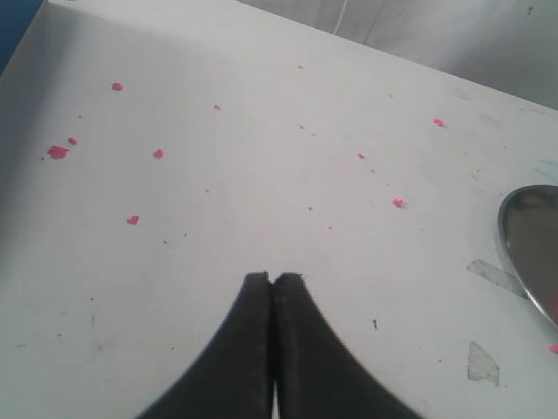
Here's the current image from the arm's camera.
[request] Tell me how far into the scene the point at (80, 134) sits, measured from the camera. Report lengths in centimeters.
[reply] 36.9 cm
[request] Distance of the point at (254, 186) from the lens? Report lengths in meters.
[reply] 0.391 m
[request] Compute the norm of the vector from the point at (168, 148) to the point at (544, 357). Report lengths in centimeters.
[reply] 30.1 cm
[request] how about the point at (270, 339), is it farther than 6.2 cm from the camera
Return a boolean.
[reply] true
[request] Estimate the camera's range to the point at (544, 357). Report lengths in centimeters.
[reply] 36.2 cm
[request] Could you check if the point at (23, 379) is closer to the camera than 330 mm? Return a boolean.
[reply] true
